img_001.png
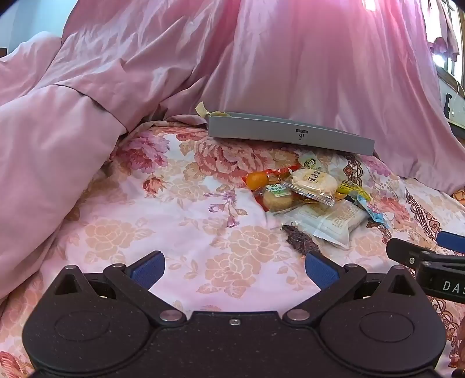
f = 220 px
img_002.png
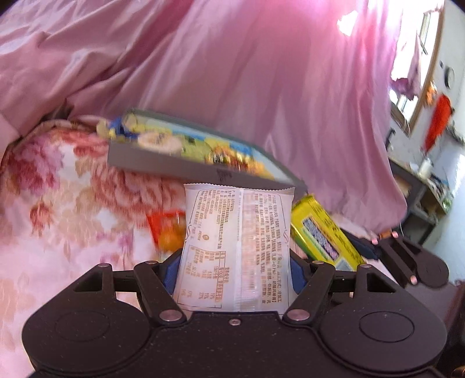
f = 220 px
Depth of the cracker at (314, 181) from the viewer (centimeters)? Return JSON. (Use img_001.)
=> {"estimate_cm": 30.2}
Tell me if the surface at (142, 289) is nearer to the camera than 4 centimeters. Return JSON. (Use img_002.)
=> {"estimate": false}
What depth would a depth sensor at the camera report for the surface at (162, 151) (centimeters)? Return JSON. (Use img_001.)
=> {"estimate_cm": 37.8}
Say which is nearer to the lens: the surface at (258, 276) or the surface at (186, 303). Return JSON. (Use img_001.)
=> {"estimate": "surface at (186, 303)"}
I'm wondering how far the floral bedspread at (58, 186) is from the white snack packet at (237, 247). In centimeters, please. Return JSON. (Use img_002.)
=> {"estimate_cm": 26.5}
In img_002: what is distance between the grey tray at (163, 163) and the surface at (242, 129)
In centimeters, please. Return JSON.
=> {"estimate_cm": 34.8}
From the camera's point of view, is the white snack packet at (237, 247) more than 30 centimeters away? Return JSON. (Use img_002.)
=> {"estimate": false}
